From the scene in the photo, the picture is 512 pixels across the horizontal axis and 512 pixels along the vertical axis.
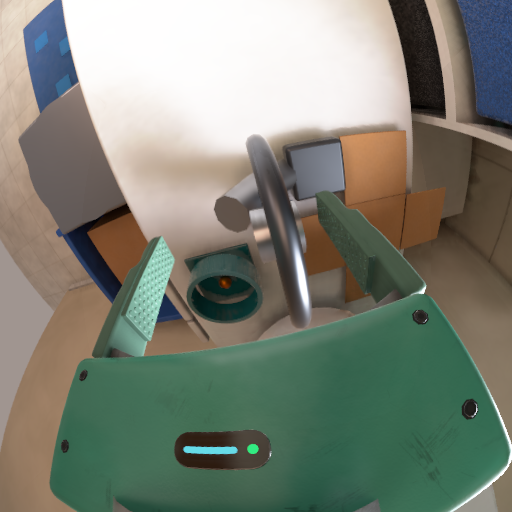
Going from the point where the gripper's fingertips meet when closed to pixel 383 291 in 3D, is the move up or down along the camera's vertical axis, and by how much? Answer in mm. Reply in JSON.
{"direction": "down", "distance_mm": 32}

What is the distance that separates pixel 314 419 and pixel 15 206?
90.41 inches

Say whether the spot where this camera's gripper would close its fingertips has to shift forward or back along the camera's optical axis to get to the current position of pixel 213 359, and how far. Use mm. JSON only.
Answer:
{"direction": "back", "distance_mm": 98}

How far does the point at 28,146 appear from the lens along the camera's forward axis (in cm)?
37.0

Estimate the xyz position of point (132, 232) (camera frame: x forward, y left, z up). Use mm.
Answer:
(695, 431, 82)

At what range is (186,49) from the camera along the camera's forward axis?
237 mm

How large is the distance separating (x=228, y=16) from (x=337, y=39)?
0.186 meters

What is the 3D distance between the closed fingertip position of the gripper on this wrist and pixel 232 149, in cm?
26.6

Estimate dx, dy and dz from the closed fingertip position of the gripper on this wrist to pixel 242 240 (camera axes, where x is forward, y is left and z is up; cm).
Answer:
(31.7, 1.7, 1.4)

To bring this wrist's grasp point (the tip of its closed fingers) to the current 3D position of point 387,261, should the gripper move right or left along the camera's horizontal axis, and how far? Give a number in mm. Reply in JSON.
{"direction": "right", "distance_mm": 59}

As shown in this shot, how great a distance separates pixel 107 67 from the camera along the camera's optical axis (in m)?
0.226

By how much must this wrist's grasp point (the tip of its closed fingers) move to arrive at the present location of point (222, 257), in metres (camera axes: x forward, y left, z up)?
(0.292, 0.055, -0.021)

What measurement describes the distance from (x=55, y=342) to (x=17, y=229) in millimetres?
1123

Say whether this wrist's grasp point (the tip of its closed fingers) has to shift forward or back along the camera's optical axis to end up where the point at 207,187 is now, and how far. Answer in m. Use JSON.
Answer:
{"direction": "forward", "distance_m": 0.244}

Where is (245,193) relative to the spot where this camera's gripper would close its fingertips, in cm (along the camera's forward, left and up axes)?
(13.2, 0.3, 6.1)

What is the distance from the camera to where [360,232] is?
0.294 ft

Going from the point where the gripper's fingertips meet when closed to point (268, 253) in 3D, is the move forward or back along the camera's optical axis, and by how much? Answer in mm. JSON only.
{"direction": "forward", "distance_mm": 61}

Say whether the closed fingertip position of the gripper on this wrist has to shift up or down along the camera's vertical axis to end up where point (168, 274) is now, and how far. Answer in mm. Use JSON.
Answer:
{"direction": "down", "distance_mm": 31}

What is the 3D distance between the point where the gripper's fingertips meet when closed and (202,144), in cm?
27.3

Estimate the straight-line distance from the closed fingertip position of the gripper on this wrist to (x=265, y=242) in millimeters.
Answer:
59
